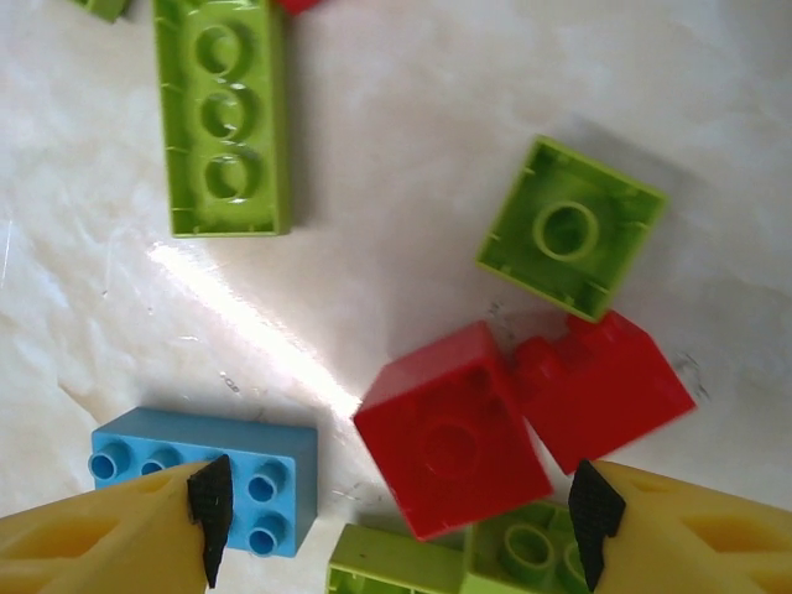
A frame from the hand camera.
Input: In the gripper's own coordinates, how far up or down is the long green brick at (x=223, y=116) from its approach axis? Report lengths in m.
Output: up by 0.060
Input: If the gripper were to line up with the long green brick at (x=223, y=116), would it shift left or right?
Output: left
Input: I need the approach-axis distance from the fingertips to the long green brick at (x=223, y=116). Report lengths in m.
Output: 0.073
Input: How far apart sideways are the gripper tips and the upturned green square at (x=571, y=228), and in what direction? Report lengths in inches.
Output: right by 1.6
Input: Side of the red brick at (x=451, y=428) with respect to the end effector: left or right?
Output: right
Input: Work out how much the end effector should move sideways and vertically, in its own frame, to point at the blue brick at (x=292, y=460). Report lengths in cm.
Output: left by 2.9, down by 2.5
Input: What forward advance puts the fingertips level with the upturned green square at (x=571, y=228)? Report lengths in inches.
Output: 1.8
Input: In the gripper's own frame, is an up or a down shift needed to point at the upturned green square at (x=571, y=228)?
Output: up
